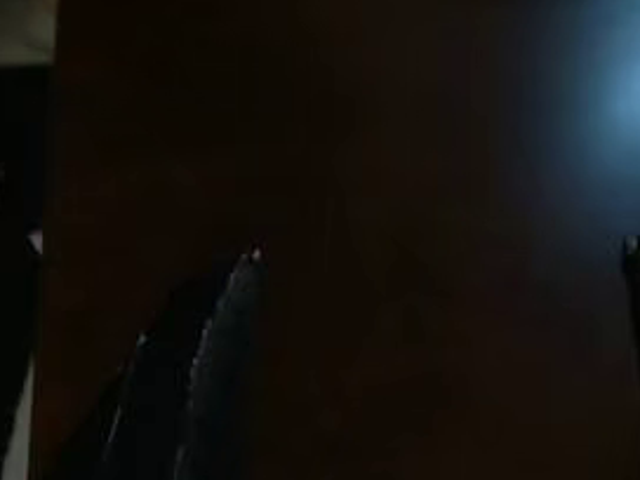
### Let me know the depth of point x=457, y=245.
11.5 in

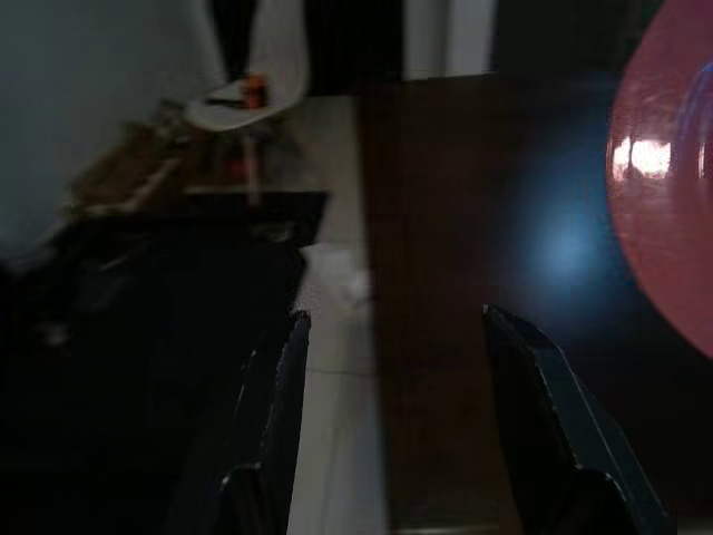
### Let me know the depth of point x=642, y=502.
2.5 in

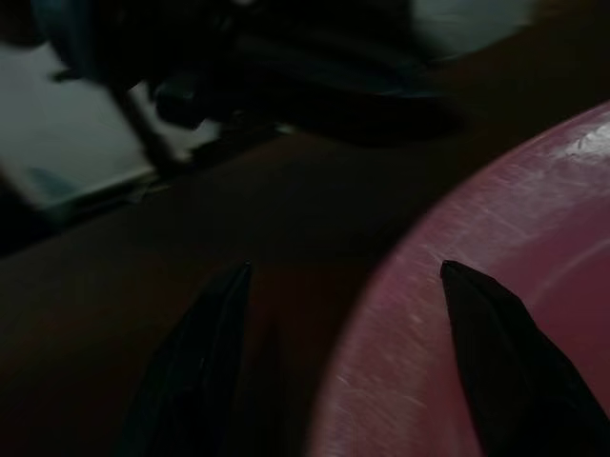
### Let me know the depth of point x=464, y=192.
4.7 in

